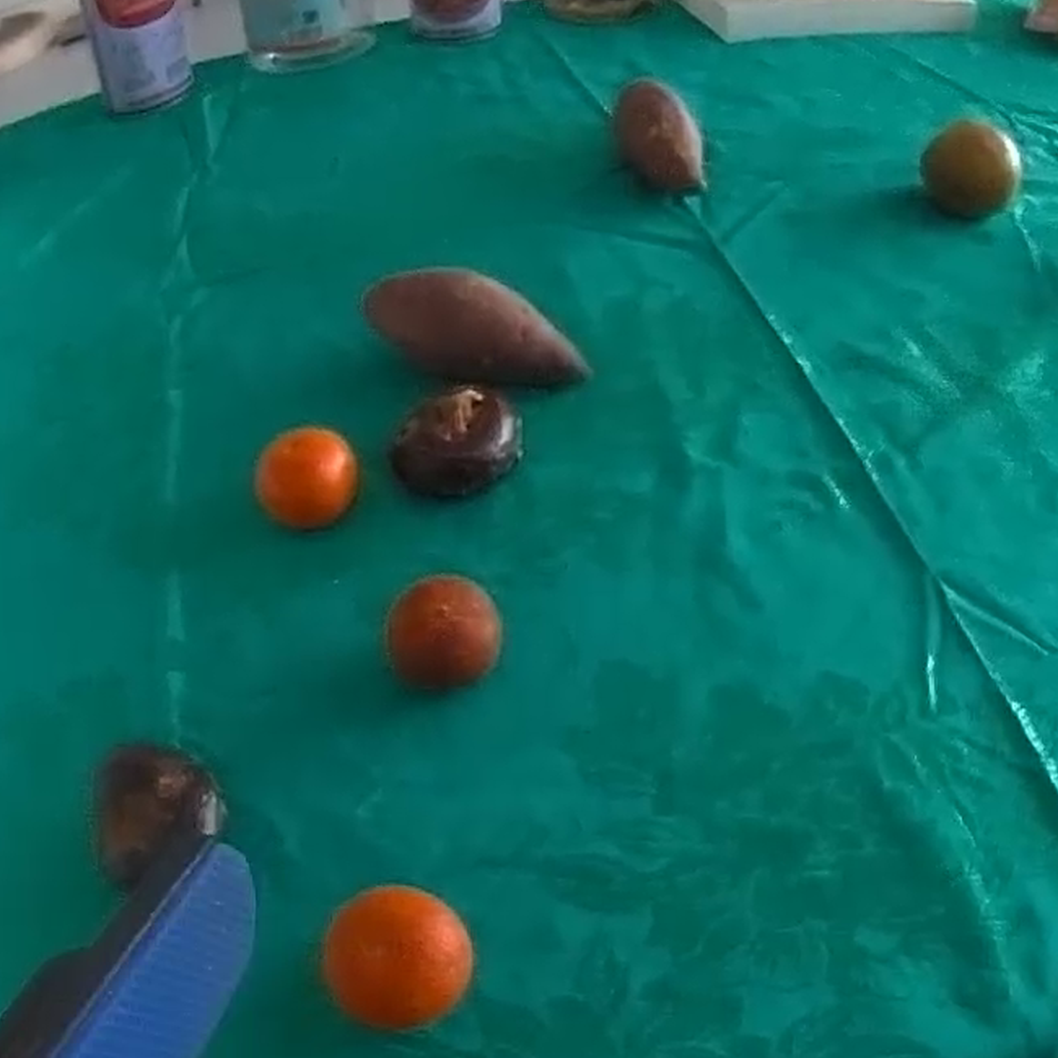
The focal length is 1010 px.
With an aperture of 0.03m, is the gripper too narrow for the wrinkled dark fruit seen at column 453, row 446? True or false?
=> true
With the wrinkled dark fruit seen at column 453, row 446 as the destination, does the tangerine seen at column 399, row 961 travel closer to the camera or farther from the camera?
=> farther
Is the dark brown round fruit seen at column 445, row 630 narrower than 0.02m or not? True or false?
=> false
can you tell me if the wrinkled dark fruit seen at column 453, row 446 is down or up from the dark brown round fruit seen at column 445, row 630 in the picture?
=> up
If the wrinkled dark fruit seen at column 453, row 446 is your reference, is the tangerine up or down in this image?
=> down
